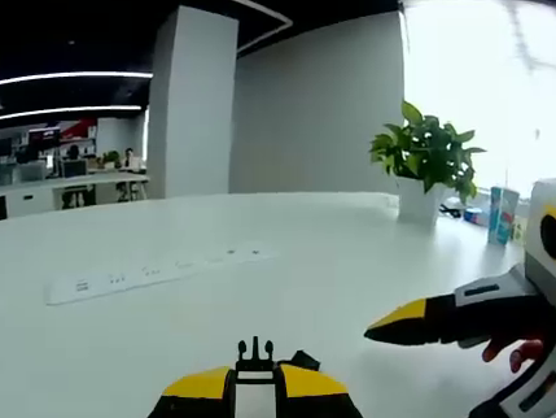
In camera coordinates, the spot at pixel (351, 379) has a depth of 149 mm.
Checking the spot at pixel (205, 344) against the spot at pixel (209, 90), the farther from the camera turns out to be the spot at pixel (209, 90).
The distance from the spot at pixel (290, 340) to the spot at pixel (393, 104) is 2570 mm.
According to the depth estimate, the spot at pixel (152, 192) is 2465 mm from the camera.
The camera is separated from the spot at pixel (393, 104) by 2262 mm.
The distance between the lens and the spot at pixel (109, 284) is 231 mm.
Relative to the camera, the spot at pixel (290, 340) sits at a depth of 189 mm.
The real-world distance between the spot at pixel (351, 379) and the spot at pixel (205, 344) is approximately 105 mm.
